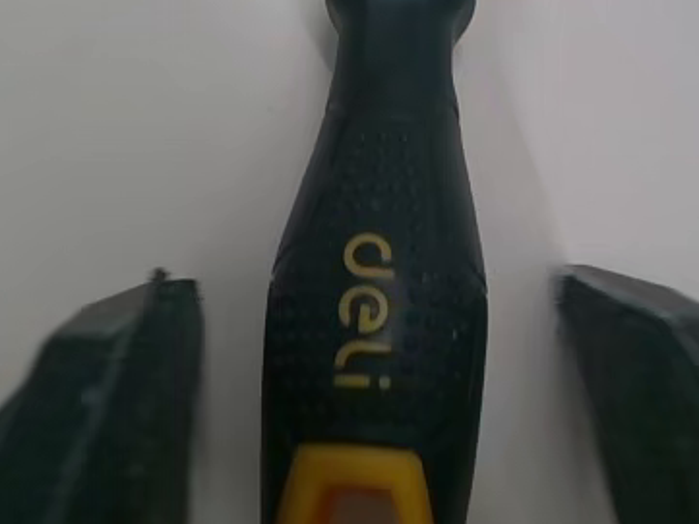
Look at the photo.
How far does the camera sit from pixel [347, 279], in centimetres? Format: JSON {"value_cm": 9}
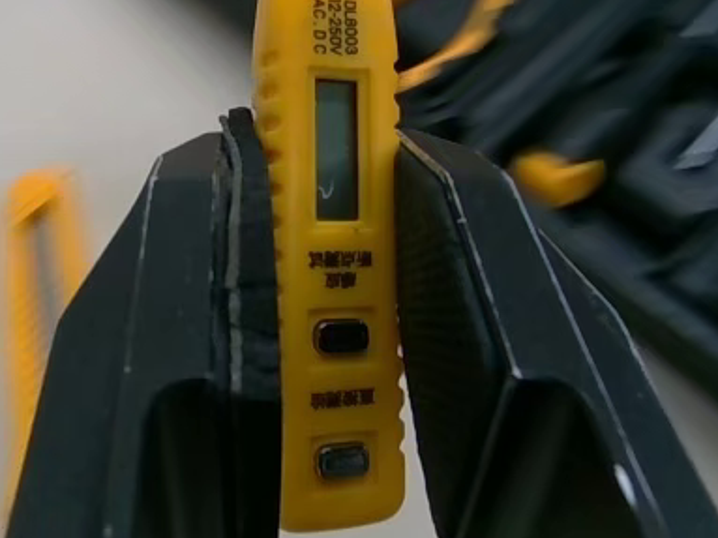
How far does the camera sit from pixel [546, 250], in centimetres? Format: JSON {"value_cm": 7}
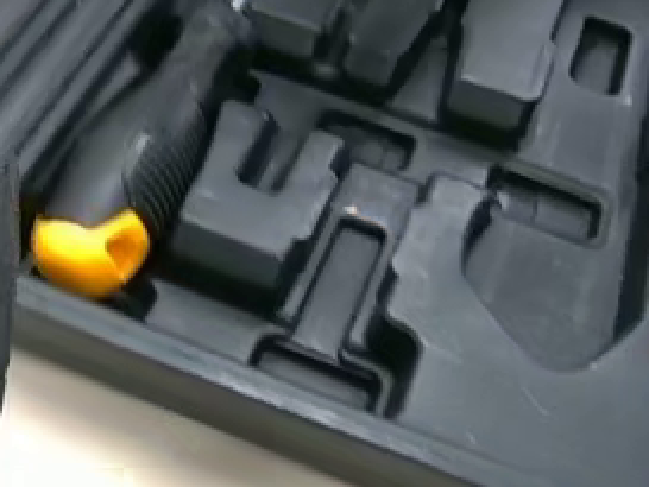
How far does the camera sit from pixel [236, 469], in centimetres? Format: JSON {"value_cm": 20}
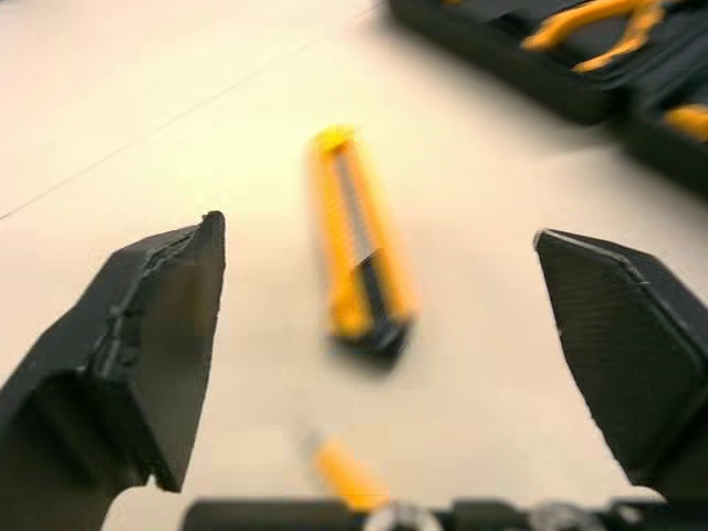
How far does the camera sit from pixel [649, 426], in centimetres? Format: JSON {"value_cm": 6}
